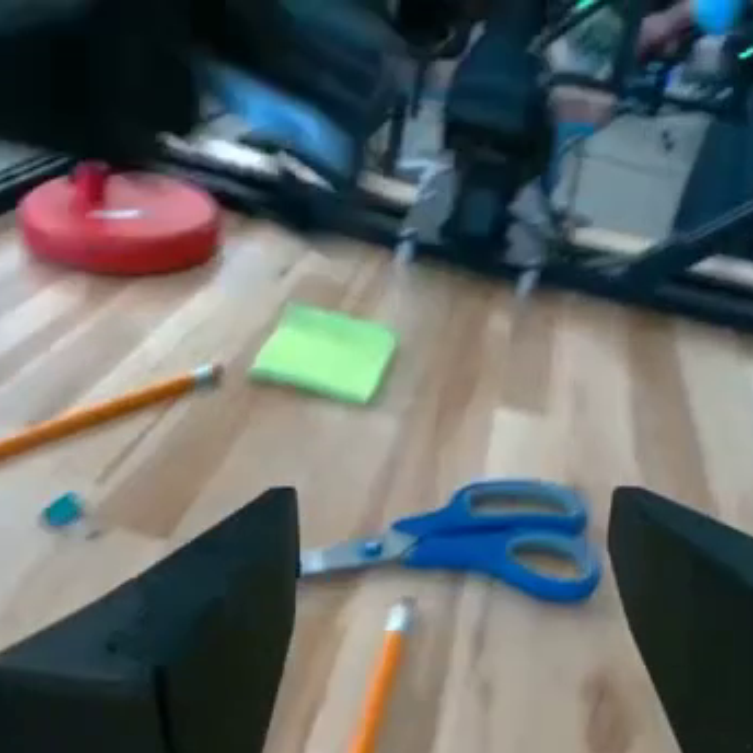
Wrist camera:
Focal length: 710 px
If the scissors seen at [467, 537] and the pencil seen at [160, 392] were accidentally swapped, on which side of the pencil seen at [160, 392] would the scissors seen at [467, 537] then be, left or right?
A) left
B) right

A

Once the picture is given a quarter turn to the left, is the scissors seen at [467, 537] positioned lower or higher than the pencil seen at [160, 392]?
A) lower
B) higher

B

